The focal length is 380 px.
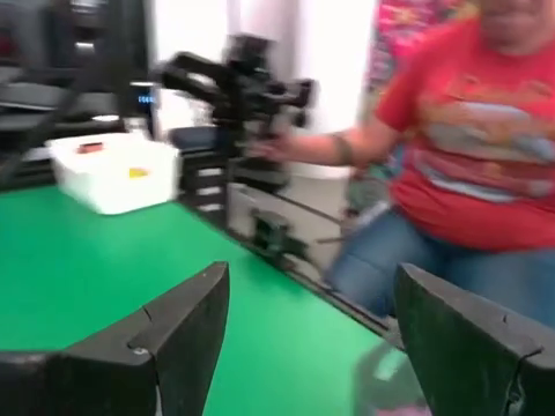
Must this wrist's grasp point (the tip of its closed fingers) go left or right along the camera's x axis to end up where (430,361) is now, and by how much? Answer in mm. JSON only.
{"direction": "right", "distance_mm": 24}

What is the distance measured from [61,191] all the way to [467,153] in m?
0.694

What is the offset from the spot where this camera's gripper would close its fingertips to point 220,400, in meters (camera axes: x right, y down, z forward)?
(-0.054, 0.125, 0.170)

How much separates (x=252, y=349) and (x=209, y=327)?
267 millimetres

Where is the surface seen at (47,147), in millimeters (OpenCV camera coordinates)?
(-439, -116, 716)

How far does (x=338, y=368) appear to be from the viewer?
0.312 meters

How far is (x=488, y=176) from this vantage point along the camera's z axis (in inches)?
23.93

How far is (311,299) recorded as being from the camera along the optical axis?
0.402 meters

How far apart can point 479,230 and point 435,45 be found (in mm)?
321

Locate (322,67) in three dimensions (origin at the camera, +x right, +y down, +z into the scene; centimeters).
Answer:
(35.2, -111.2, 297.0)

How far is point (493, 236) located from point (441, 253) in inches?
3.95

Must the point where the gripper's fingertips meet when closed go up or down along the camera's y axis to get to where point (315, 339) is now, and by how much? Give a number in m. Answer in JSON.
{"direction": "down", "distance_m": 0.102}

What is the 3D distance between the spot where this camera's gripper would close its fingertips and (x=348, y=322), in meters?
0.281

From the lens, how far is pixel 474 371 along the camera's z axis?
0.068 m

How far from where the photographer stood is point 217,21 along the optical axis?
3.236m

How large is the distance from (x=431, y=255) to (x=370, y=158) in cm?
22.6

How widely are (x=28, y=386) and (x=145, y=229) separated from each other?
0.528 meters

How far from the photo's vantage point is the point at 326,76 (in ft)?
9.694

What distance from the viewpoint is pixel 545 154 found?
548 mm

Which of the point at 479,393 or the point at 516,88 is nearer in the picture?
the point at 479,393

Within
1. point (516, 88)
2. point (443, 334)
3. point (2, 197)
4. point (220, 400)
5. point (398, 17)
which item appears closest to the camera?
point (443, 334)

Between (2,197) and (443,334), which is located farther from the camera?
(2,197)

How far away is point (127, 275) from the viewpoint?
42.5 centimetres

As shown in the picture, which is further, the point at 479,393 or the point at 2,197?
the point at 2,197

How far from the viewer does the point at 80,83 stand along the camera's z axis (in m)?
0.694

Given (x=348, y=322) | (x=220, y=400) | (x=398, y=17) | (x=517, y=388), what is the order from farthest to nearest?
1. (x=398, y=17)
2. (x=348, y=322)
3. (x=220, y=400)
4. (x=517, y=388)

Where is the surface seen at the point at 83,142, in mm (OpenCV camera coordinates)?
(-359, -121, 695)
